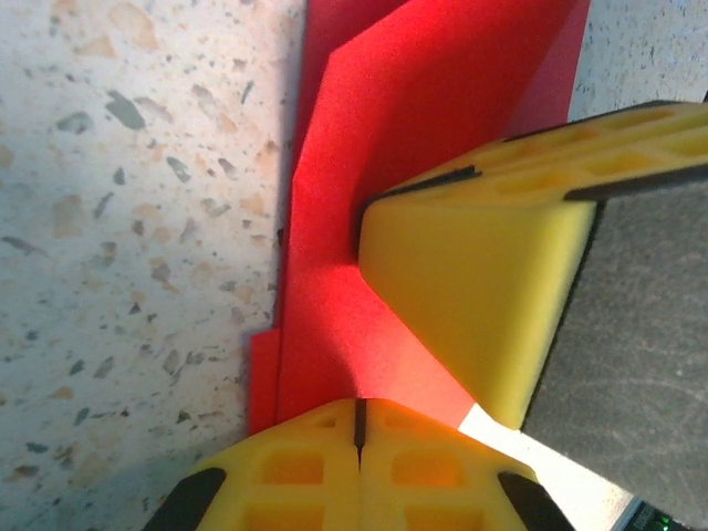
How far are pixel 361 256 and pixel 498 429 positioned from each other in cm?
9.7

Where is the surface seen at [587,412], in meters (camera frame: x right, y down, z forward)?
(0.032, 0.020, 0.058)

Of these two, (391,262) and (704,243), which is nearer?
(704,243)

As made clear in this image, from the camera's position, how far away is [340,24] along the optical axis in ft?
0.228

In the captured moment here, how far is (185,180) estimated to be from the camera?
61 mm

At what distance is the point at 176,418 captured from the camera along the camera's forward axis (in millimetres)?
68

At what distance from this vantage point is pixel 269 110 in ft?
0.220

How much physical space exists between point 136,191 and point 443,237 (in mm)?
43

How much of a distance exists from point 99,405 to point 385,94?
68mm

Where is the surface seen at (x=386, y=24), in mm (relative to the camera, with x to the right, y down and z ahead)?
(6, -42, 74)

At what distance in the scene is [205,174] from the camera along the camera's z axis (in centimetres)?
6.3

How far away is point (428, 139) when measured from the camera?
0.290 ft

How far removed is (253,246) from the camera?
70 millimetres

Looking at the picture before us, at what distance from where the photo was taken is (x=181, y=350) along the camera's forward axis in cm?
6.6

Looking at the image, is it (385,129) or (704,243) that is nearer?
(704,243)

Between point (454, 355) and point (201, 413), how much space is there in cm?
4.2

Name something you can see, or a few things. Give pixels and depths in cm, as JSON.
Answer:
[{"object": "paper", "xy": [420, 133], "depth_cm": 8.6}]
